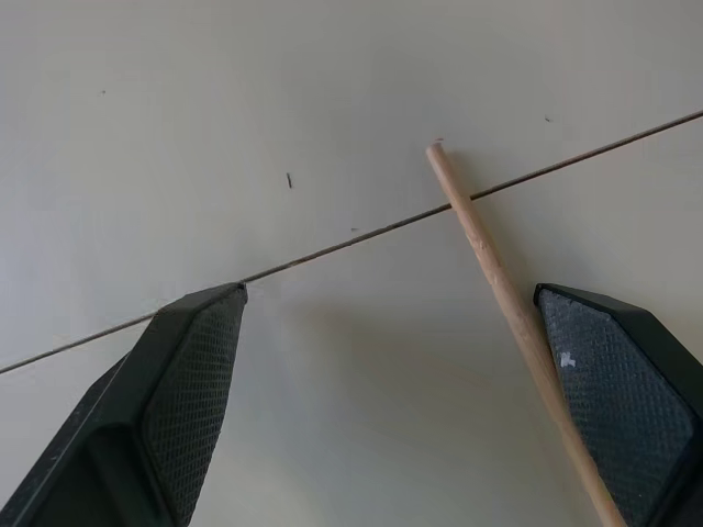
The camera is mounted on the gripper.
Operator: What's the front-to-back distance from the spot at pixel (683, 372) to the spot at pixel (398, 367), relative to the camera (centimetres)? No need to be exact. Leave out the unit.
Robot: 4
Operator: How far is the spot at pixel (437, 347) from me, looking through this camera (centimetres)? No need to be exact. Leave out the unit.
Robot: 11
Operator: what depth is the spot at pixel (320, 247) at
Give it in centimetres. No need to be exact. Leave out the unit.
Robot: 12
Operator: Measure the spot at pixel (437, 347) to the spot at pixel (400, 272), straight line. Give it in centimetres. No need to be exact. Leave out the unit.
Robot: 2
